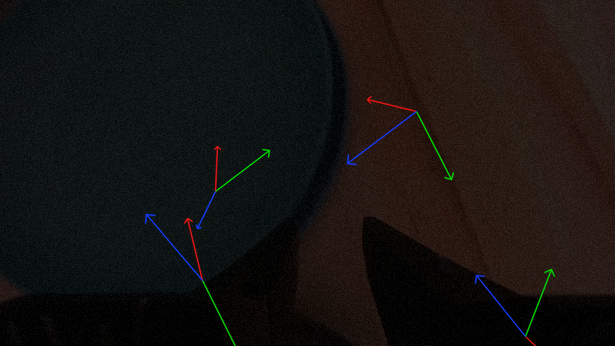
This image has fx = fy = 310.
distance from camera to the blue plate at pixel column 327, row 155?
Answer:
Approximately 19.3 cm
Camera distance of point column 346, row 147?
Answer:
Approximately 20.2 cm
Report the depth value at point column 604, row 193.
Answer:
Approximately 17.3 cm
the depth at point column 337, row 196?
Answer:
Approximately 19.6 cm
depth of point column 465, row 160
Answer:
Approximately 18.8 cm
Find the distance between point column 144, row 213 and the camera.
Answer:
Approximately 20.9 cm
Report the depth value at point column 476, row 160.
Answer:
Approximately 18.7 cm
